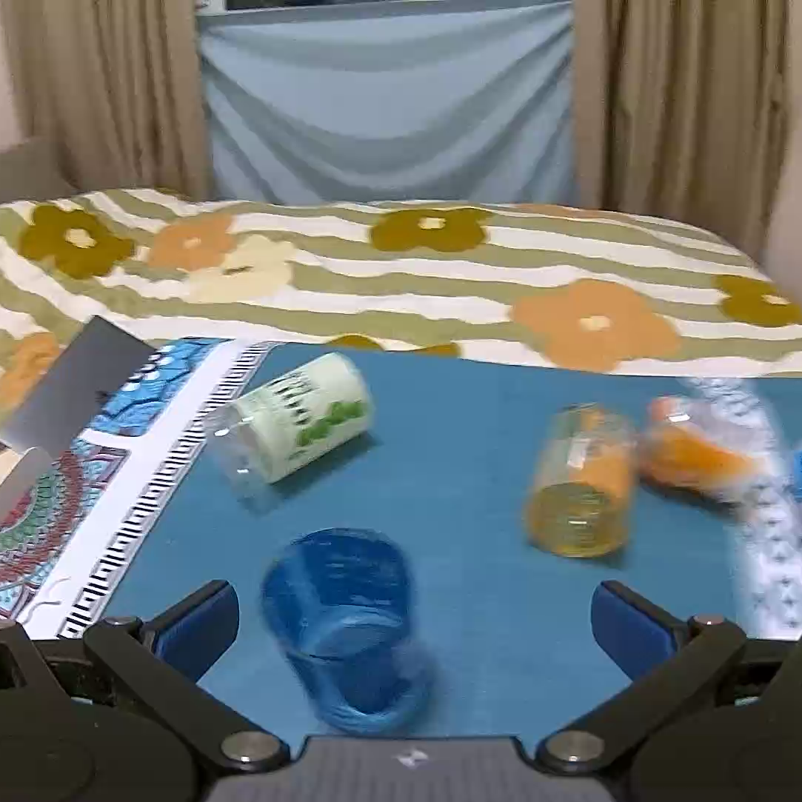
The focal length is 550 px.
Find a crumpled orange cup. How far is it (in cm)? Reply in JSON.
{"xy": [692, 441], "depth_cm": 31.7}
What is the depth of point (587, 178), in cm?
134.6
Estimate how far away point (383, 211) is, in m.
1.214
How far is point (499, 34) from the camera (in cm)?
116.3
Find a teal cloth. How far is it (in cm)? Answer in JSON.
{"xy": [478, 593], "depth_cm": 30.9}
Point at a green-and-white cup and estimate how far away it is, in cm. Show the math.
Pixel: (292, 426)
Edges: (228, 458), (363, 379)
Size in the image = sqrt((363 - 228)^2 + (458 - 379)^2) = 156 px
Actual size: about 10.6 cm
Distance = focal length * actual size / size in the image = 550 * 10.6 / 156 = 37.4 cm
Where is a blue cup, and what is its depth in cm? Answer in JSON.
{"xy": [348, 626], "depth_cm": 24.7}
